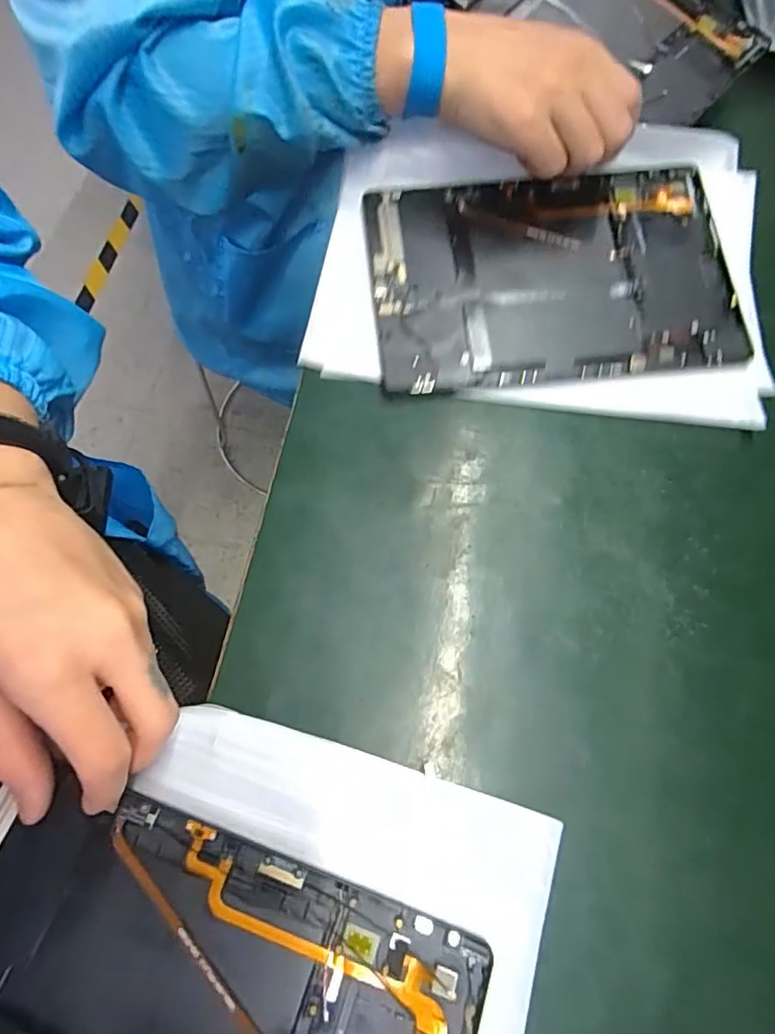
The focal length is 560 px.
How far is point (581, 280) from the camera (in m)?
0.374
